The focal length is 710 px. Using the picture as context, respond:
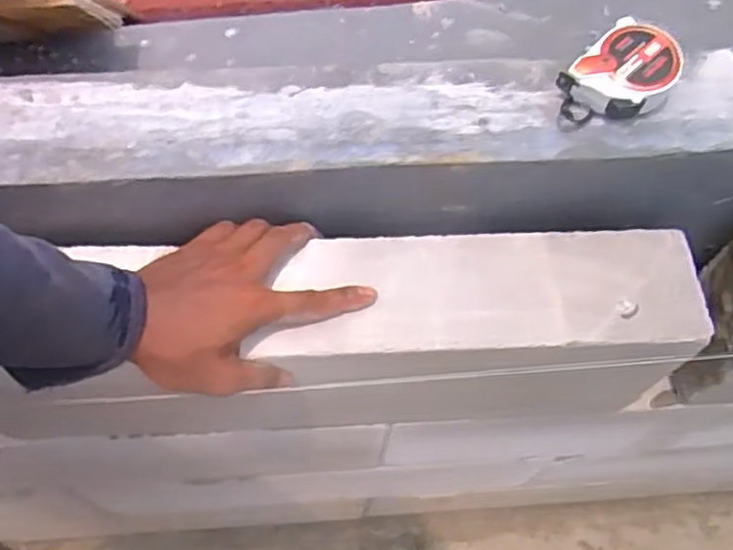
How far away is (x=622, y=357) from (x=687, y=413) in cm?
27.3

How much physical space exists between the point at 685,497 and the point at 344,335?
3.541ft

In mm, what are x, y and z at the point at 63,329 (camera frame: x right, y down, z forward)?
(-189, 34, 436)

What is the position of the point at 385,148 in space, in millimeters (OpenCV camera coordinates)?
(14, -93, 522)

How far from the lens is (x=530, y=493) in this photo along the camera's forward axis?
1264 millimetres

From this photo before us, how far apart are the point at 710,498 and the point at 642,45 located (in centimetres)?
109.6

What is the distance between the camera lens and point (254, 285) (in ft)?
1.625

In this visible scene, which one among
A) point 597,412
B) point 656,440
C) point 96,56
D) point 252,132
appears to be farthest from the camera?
point 656,440

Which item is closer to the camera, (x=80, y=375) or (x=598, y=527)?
(x=80, y=375)

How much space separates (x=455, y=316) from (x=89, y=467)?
0.484m

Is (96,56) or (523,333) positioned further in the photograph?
(96,56)

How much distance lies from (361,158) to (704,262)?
1.209 feet

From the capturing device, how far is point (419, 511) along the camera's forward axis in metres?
1.247

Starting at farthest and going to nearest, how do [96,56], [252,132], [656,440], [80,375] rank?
1. [656,440]
2. [96,56]
3. [252,132]
4. [80,375]

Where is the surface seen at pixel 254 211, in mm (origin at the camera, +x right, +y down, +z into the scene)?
(-86, -49, 541)

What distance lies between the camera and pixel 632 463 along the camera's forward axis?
3.119 ft

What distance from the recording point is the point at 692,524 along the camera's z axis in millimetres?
1304

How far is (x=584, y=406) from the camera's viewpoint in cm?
69.6

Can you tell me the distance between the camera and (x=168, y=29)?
2.103 feet

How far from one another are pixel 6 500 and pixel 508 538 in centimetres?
82.6

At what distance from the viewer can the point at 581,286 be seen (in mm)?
550

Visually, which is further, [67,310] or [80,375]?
[80,375]

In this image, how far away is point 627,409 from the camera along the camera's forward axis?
2.371ft
